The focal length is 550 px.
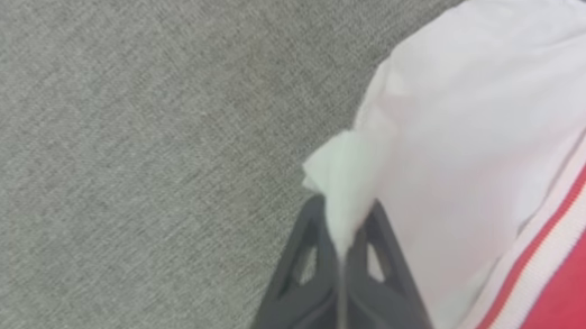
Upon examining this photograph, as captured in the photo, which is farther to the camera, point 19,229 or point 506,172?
point 19,229

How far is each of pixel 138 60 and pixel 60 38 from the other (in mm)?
27

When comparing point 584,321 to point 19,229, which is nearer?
point 584,321

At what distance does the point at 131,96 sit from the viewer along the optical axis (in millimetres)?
182

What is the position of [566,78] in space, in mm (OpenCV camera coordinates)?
(83, -27, 160)

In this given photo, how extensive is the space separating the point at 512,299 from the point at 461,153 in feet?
0.158

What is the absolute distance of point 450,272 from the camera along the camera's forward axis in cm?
16.7

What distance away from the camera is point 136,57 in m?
0.182

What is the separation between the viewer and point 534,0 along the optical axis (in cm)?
16.3

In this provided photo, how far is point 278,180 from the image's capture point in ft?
0.575

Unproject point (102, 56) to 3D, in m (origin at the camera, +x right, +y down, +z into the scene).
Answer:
(-0.060, -0.034, 0.184)

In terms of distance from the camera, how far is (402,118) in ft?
0.546

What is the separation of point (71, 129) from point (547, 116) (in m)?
0.150

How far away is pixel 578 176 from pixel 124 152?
0.143m

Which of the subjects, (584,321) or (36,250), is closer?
(584,321)

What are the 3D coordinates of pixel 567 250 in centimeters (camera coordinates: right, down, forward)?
(8.5, 2.7, 16.2)

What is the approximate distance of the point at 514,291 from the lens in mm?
164

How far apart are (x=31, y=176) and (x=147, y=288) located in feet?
0.169

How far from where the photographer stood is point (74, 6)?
0.186 metres

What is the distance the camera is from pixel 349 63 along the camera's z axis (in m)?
0.172

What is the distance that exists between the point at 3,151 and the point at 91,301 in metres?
0.056
